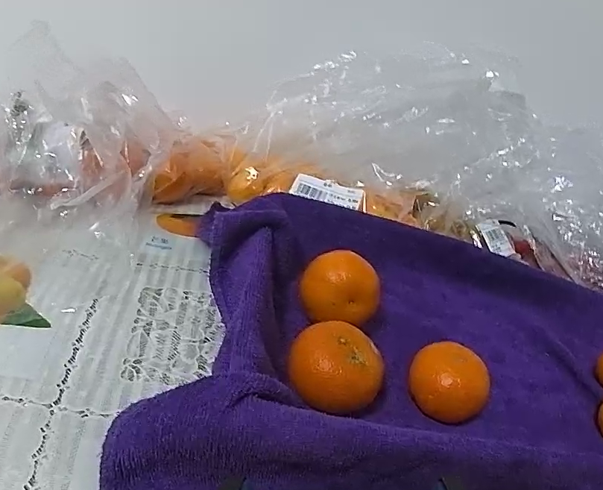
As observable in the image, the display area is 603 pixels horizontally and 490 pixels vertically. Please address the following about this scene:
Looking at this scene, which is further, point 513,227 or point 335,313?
point 513,227

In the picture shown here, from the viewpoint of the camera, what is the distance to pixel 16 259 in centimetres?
23.6

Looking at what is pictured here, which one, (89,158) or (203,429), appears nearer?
(203,429)

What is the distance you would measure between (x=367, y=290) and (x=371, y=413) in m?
0.065

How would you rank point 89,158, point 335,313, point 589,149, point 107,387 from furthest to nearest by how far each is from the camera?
1. point 589,149
2. point 89,158
3. point 335,313
4. point 107,387

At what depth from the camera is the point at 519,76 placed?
455 mm

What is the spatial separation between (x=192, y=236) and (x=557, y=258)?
1.069 ft

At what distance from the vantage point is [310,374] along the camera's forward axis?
0.589 ft

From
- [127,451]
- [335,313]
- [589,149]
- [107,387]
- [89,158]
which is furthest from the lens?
[589,149]

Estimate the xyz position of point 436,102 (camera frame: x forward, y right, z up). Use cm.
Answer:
(42.0, 12.5, 14.4)

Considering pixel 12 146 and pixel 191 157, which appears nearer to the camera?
pixel 12 146

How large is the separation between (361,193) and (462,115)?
5.95 inches

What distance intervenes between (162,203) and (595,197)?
1.299 feet

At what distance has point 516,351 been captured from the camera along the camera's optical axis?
0.278 metres

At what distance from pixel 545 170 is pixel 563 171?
18mm

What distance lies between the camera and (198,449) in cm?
13.0

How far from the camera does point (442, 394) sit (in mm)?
192

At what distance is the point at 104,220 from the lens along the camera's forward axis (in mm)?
284

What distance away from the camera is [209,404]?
0.440 ft

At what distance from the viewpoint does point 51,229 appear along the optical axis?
0.266 meters

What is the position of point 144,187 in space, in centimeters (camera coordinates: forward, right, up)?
(31.0, -11.0, 4.5)

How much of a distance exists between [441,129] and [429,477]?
35.7cm

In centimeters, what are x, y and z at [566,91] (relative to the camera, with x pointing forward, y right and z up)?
(46.3, 30.0, 20.4)
